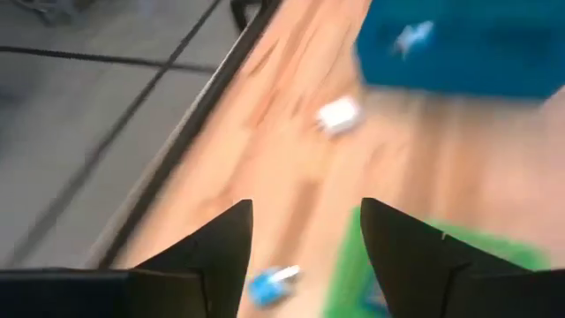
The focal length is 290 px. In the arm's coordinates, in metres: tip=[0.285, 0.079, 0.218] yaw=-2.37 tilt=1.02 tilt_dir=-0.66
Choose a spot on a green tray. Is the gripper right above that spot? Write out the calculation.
Green tray: at (344, 300)
Going straight down, the gripper lands at: (346, 316)
Error right in the picture ≈ 0.000 m
Error up in the picture ≈ 0.014 m
Picture right, in the arm's axes = (cos(yaw), sin(yaw)) = (cos(-2.37), sin(-2.37)) = (-0.717, -0.697)
Picture up, in the arm's axes = (-sin(yaw), cos(yaw)) = (0.697, -0.717)
Move = error right × picture right + error up × picture up = 0.000 × (-0.717, -0.697) + 0.014 × (0.697, -0.717) = (0.010, -0.010) m
New position = tip + move = (0.285, 0.079) + (0.010, -0.010) = (0.295, 0.069) m
Distance to move = √(0.010² + (-0.010)²) = 0.014 m
Lined up (within 0.02 m)? 0.014 < 0.02, so yes
